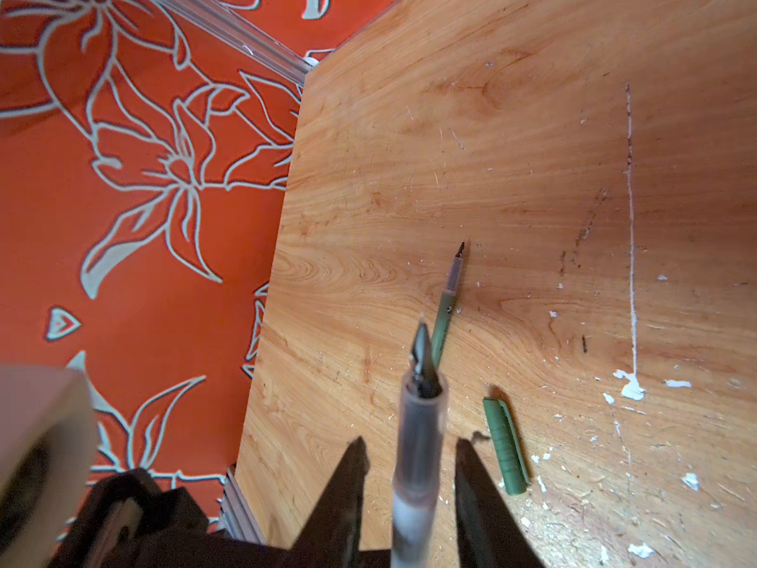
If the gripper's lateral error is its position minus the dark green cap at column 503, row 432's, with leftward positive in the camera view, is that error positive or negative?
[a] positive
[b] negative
a
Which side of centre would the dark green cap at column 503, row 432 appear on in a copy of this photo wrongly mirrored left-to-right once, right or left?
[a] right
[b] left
b
